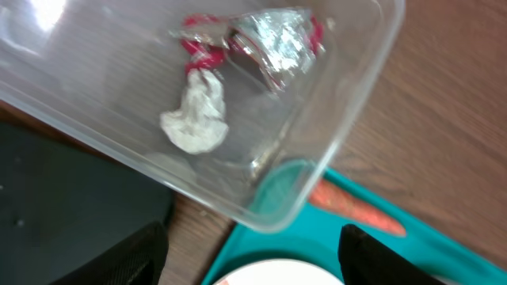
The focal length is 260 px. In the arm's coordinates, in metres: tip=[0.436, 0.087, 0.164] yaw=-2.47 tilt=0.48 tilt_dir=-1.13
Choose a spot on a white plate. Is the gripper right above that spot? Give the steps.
White plate: at (273, 271)
Going straight down, the gripper lands at: (234, 179)
Gap right in the image ~ 0.040 m
Gap up in the image ~ -0.093 m
Image right, in the arm's axes = (cos(yaw), sin(yaw)) = (cos(-2.47), sin(-2.47)) = (-0.783, -0.622)
Image up, in the arm's axes = (-sin(yaw), cos(yaw)) = (0.622, -0.783)
Move = gap right * image right + gap up * image up = 0.040 * (-0.783, -0.622) + (-0.093) * (0.622, -0.783) = (-0.089, 0.048) m
Target = tip + move = (0.436, 0.087) + (-0.089, 0.048) = (0.347, 0.135) m
Length of the move = sqrt((-0.089)**2 + 0.048**2) = 0.101 m
Lined up (within 0.02 m)? 0.101 >= 0.02, so no
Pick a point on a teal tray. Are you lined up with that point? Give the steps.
Teal tray: at (305, 242)
Going straight down, the gripper lands at: (234, 179)
Gap right in the image ~ 0.075 m
Gap up in the image ~ -0.068 m
Image right, in the arm's axes = (cos(yaw), sin(yaw)) = (cos(-2.47), sin(-2.47)) = (-0.783, -0.622)
Image up, in the arm's axes = (-sin(yaw), cos(yaw)) = (0.622, -0.783)
Move = gap right * image right + gap up * image up = 0.075 * (-0.783, -0.622) + (-0.068) * (0.622, -0.783) = (-0.101, 0.007) m
Target = tip + move = (0.436, 0.087) + (-0.101, 0.007) = (0.335, 0.094) m
Length of the move = sqrt((-0.101)**2 + 0.007**2) = 0.101 m
Lined up (within 0.02 m)? 0.101 >= 0.02, so no
